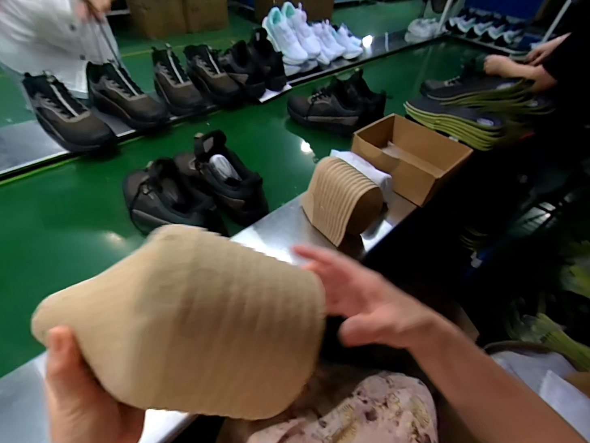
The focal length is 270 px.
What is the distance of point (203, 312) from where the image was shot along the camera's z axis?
0.144 m

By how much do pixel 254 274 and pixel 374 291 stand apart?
0.134 m

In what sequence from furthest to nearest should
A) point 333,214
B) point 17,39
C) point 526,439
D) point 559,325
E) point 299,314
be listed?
point 559,325 > point 17,39 > point 333,214 > point 526,439 > point 299,314

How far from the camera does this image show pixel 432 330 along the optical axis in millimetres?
252

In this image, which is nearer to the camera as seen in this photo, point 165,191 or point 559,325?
point 165,191

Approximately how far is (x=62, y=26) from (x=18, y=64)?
0.557ft

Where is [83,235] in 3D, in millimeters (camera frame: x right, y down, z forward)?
(-648, 42, 841)

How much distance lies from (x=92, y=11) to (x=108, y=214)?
21.29 inches

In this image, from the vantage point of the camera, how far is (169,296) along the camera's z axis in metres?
0.138

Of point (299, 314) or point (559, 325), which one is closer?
point (299, 314)

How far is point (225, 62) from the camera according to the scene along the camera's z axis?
103.3 cm

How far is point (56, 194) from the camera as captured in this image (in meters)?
0.777

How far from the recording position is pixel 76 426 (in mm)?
193

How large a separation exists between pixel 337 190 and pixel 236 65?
2.543ft

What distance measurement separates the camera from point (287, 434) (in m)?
0.524

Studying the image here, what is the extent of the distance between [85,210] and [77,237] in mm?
89

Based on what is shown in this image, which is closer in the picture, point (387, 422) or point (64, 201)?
point (387, 422)

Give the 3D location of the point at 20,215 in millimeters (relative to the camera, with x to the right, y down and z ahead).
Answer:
(-755, -17, 754)

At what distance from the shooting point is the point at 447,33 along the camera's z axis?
1.887 metres

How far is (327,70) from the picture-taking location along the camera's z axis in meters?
1.369

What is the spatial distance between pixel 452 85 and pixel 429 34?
1.011 metres

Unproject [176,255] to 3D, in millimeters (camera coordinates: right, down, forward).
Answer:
(-63, 18, 147)

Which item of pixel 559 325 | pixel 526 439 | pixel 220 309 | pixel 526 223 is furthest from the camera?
pixel 526 223
